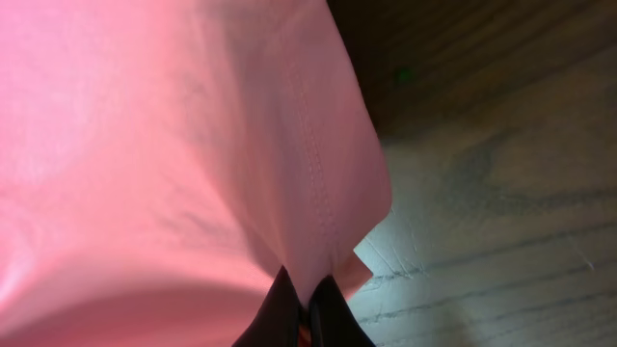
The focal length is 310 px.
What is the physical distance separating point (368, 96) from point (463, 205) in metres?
0.070

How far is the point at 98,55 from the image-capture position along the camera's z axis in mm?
168

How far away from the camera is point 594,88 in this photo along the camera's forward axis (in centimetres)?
13.0

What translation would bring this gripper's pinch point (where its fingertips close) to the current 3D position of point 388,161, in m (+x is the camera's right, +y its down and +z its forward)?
(0.041, -0.040, 0.059)

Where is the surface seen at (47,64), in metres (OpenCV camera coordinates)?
(-0.145, -0.061, 0.174)

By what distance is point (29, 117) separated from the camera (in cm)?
18.4

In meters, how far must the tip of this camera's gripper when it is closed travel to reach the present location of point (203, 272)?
0.111

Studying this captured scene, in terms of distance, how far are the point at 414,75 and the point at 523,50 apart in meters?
0.045

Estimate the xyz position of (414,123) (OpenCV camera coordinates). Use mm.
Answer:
(51, -23, 147)

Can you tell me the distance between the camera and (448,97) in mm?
141

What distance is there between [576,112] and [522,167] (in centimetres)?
3.0

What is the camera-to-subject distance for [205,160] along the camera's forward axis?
16.8 cm

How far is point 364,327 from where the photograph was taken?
0.178 m

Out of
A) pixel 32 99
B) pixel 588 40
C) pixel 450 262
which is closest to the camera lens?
pixel 588 40

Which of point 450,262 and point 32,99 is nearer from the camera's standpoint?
point 450,262

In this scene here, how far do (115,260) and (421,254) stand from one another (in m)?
0.183

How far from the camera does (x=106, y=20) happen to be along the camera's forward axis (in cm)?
16.2

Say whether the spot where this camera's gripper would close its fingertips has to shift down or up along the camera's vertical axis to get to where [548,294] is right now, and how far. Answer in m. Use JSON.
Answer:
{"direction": "down", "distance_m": 0.026}

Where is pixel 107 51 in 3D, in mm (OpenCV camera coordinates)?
(-106, -65, 166)

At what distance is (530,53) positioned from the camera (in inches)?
5.16

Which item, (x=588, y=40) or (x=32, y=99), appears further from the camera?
(x=32, y=99)

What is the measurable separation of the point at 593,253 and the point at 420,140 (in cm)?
9.6

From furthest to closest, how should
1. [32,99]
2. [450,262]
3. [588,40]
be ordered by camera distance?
[32,99], [450,262], [588,40]

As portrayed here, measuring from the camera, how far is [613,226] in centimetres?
14.1

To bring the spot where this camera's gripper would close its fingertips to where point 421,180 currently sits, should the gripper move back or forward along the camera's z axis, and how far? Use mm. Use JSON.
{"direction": "forward", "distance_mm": 58}

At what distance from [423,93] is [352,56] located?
0.037 m
